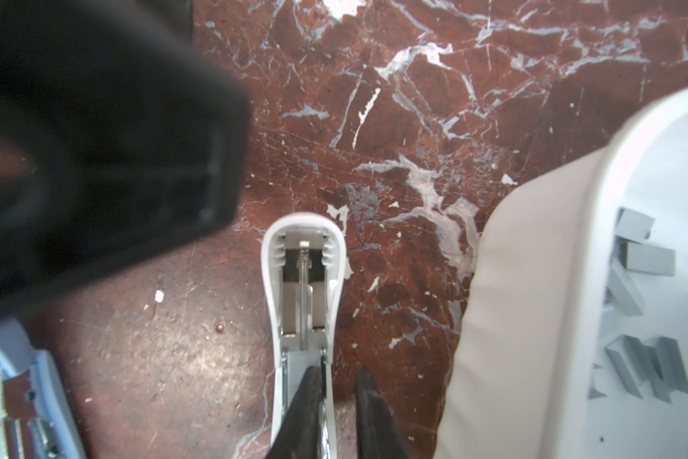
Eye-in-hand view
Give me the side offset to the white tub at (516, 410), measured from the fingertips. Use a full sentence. The TCP must translate sideways to align with the white tub, by 0.051m to the right.
